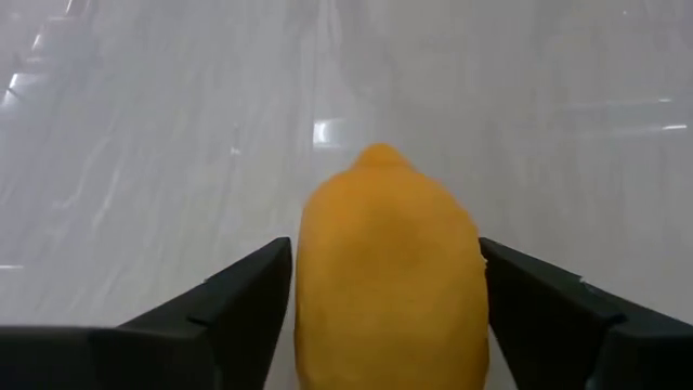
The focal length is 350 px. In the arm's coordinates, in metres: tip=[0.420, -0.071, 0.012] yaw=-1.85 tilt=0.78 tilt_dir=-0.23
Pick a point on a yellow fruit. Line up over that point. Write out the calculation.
Yellow fruit: pixel (390, 286)
Spot straight below the gripper: (381, 259)
Gap right in the picture: about 0.000 m
Gap up in the picture: about -0.015 m
Picture right, in the arm's axes = (cos(yaw), sin(yaw)) = (cos(-1.85), sin(-1.85)) = (-0.276, -0.961)
Picture up, in the arm's axes = (-sin(yaw), cos(yaw)) = (0.961, -0.276)
Move = gap right * picture right + gap up * picture up = 0.000 * (-0.276, -0.961) + (-0.015) * (0.961, -0.276) = (-0.014, 0.004) m
Goal = tip + move = (0.420, -0.071) + (-0.014, 0.004) = (0.406, -0.067) m
Distance to move = sqrt((-0.014)^2 + 0.004^2) = 0.015 m
Already lined up (within 0.02 m)? 0.015 < 0.02, so yes
